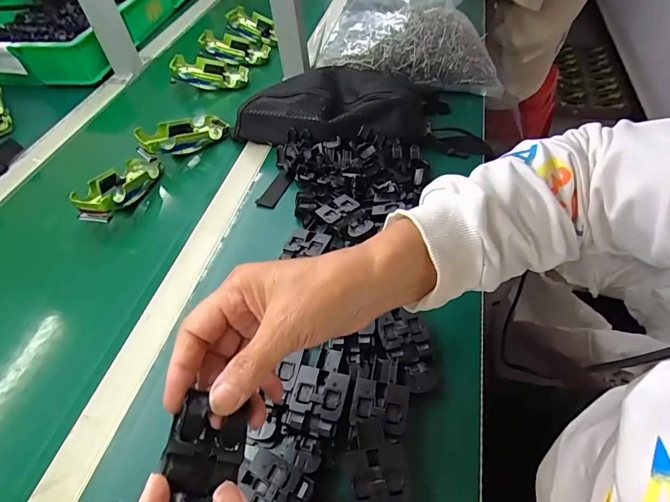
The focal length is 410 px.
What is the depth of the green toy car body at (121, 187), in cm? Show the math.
Opposite edges: (78, 216), (161, 164)
Actual size ~ 13.3 cm
Size in the image = sqrt((161 - 78)**2 + (216 - 164)**2) = 98 px
Distance = focal length * actual size / size in the image = 410 * 13.3 / 98 = 55.6 cm
